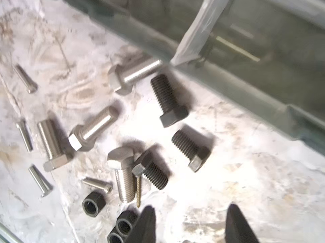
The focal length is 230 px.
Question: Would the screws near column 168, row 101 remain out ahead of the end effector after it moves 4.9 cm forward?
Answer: yes

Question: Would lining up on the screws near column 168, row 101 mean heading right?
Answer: no

